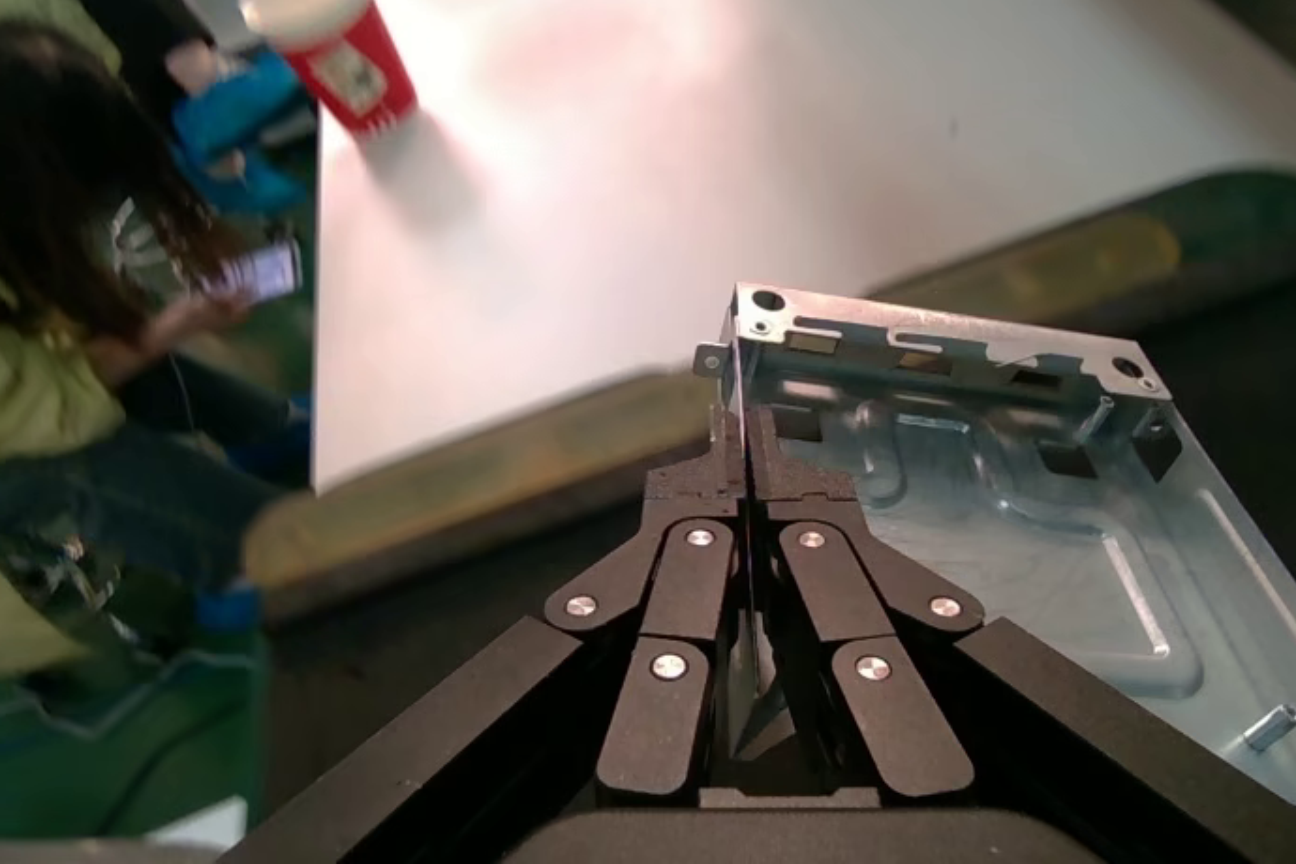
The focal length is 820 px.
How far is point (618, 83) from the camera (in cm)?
61.3
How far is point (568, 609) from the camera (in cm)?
10.3
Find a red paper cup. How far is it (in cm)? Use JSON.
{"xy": [308, 4], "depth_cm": 58.7}
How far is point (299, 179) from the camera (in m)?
2.366
